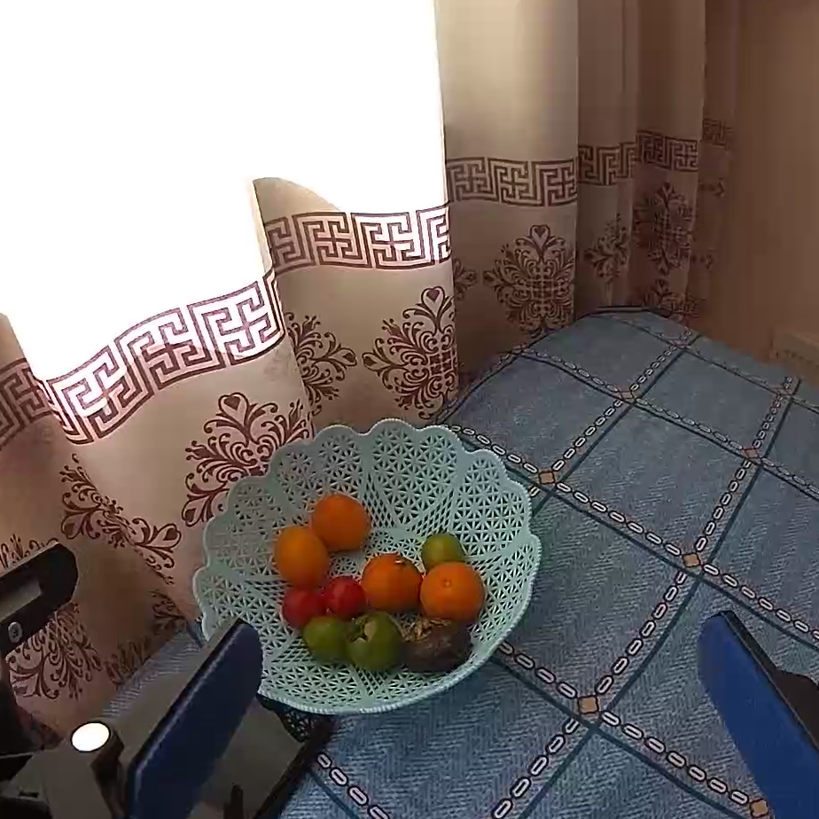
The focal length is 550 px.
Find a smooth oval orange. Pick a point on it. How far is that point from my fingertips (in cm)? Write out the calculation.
Where the fingertips would meet: pixel (483, 614), depth ≈ 12.9 cm
Smooth oval orange: pixel (451, 589), depth ≈ 31.5 cm
Forward = object depth - fingertip depth = 31.5 - 12.9 = 18.6 cm
Right of the fingertips ≈ -1.7 cm
Down from the fingertips ≈ 3.7 cm
Distance = √(forward² + right² + down²) = √(18.6² + (-1.7)² + 3.7²) = 19.0 cm
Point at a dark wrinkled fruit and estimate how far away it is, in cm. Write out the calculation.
Pixel: (437, 645)
Edge pixels: (402, 644), (471, 644)
Size in the image = 471 - 402 = 69 px
True size ≈ 3.8 cm
Distance from the camera = focal length · true size / size in the image = 550 · 3.8 / 69 = 30.3 cm
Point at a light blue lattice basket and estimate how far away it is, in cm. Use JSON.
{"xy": [417, 481], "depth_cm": 39.8}
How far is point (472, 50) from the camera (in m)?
0.414
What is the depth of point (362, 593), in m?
0.332
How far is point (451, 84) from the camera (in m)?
0.444
